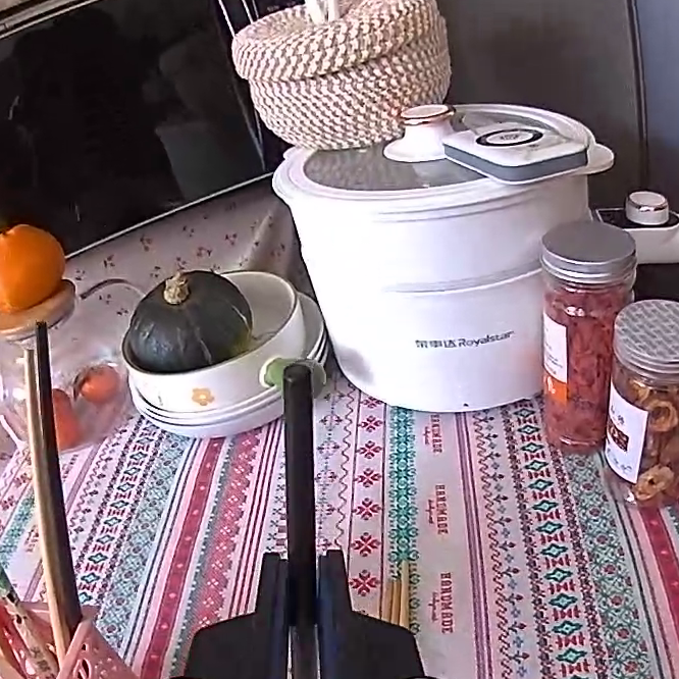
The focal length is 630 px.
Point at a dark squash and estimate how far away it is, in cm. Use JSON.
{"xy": [192, 323], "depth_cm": 46.6}
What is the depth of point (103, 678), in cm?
27.8
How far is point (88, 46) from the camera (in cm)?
49.3
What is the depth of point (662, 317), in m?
0.304
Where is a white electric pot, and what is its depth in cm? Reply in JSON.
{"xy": [424, 259], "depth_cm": 36.5}
